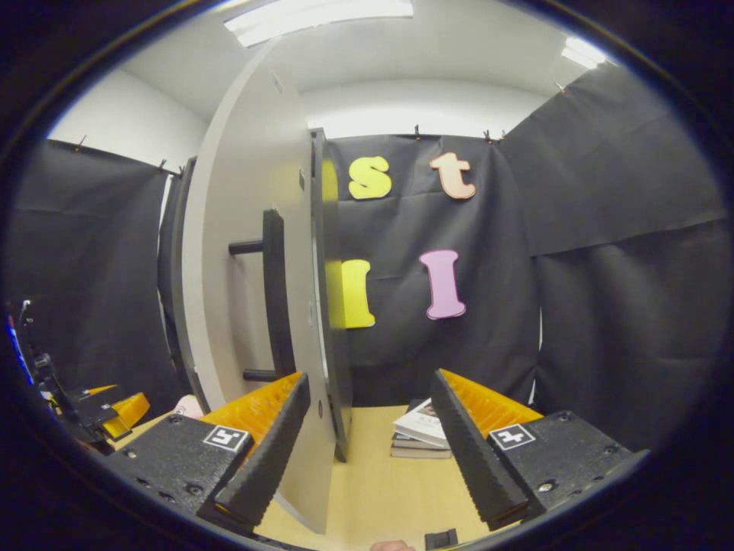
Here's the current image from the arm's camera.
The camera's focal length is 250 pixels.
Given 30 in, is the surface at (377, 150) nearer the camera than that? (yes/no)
no
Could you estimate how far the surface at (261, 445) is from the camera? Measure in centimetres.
6.5
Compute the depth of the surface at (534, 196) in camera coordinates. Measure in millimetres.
799
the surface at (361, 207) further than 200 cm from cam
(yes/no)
no
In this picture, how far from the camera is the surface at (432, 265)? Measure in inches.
36.7
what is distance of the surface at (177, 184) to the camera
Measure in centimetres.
100.5
